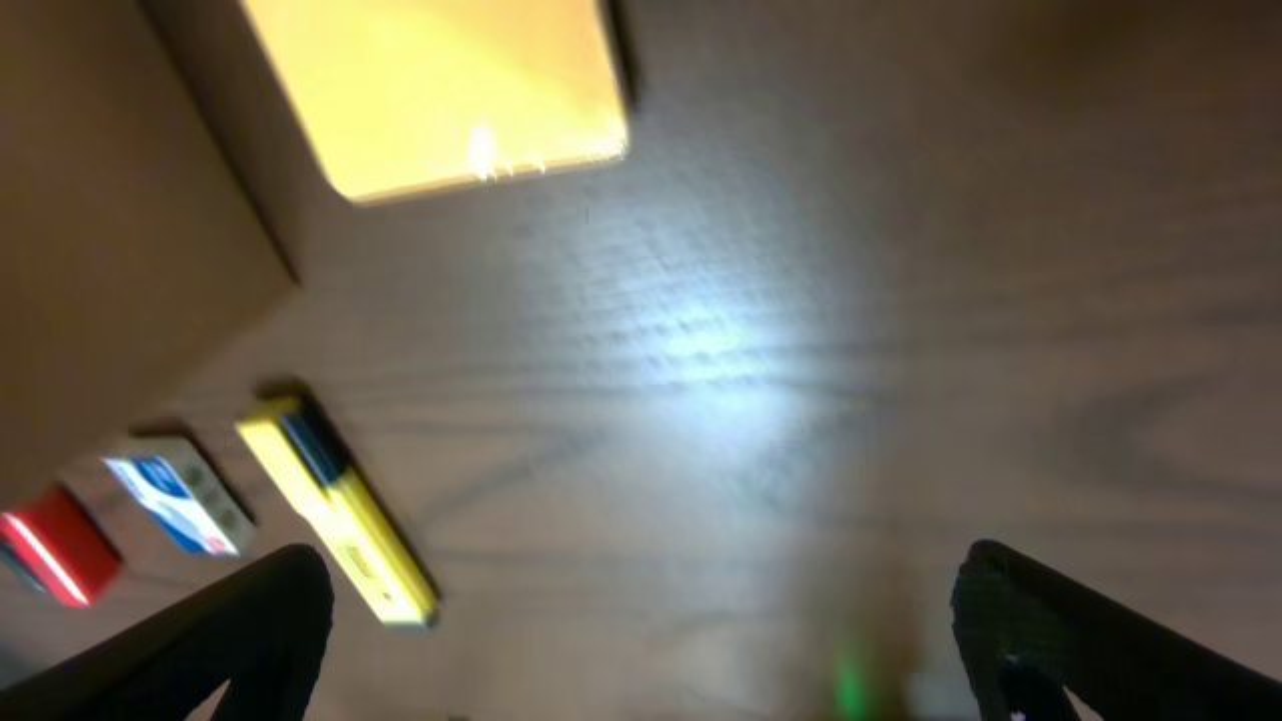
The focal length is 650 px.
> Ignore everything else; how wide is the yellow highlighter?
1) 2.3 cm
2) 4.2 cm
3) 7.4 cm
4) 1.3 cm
1)
